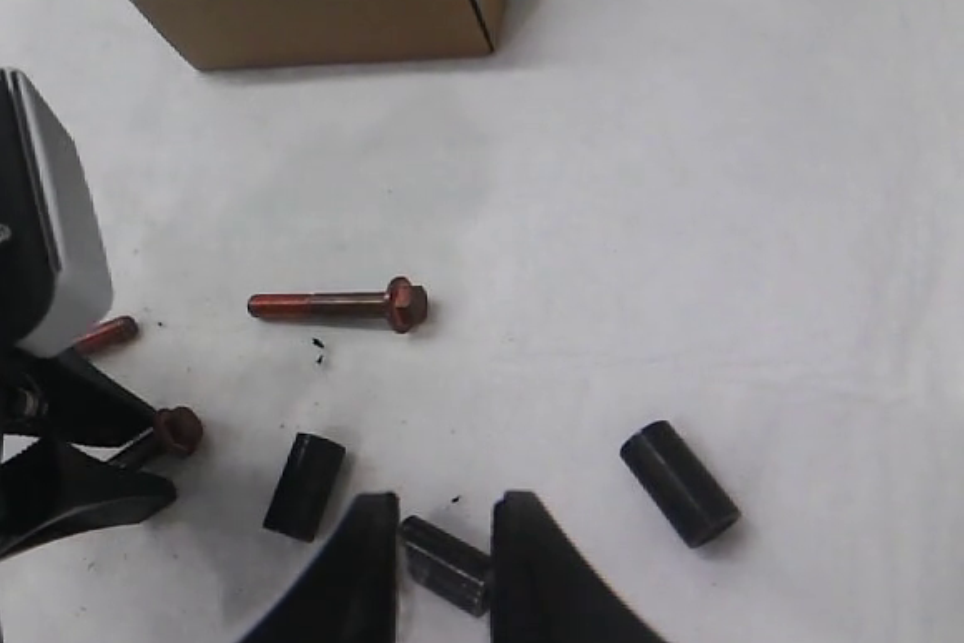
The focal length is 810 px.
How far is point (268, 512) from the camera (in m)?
0.270
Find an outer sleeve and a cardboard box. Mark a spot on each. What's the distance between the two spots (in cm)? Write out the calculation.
Outer sleeve: pixel (680, 485), depth ≈ 23.0 cm
Cardboard box: pixel (318, 12), depth ≈ 32.2 cm
Gap in the image plane ≈ 20.6 cm
Depth gap = 32.2 − 23.0 = 9.2 cm
Total distance = √(gap in the image plane² + depth gap²) = √(20.6² + 9.2²) = 22.6 cm
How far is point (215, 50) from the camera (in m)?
0.361
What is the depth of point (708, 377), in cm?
25.2
